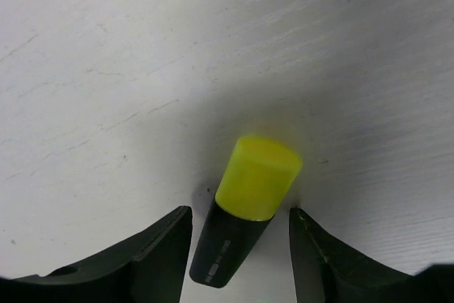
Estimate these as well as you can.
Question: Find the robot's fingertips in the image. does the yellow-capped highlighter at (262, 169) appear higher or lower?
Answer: Higher.

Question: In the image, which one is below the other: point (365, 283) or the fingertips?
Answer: Point (365, 283).

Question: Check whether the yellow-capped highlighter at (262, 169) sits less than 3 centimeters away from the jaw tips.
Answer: No.

